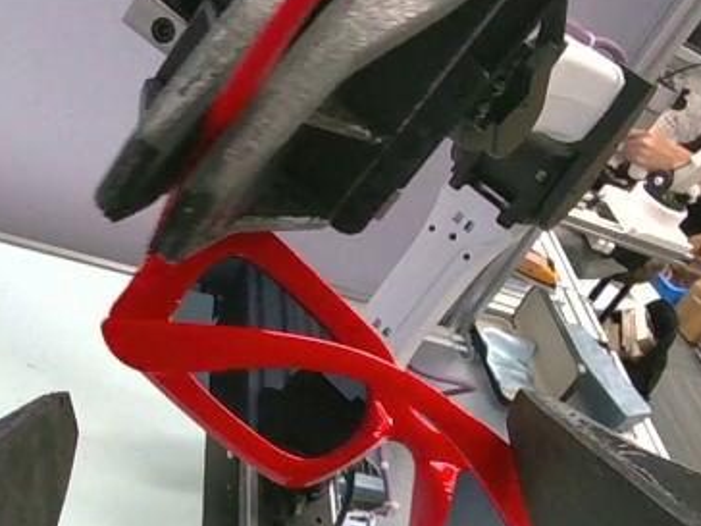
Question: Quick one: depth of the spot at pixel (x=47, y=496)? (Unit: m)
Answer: About 0.127 m

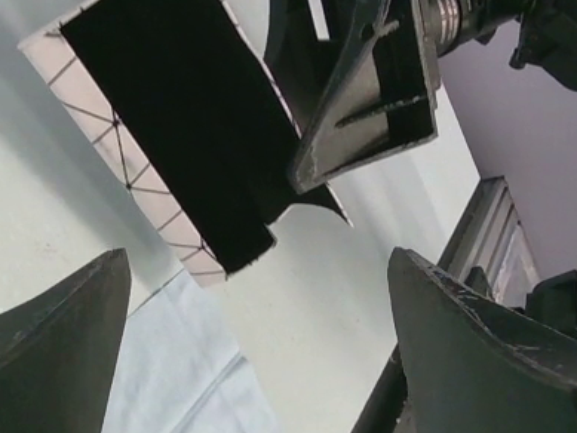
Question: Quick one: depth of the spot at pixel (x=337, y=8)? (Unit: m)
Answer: About 0.328 m

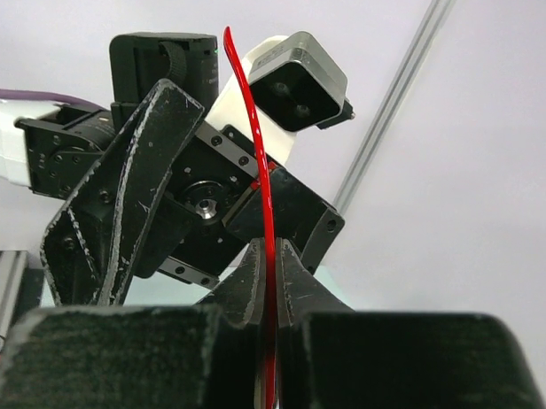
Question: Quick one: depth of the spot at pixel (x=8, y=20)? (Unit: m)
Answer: About 0.509 m

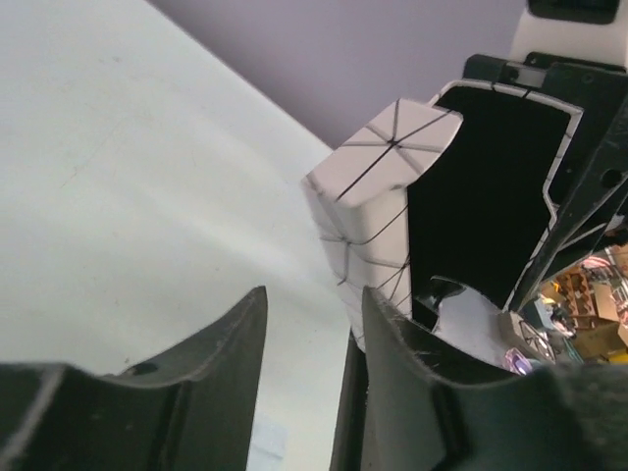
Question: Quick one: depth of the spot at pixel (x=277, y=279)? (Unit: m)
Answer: About 0.514 m

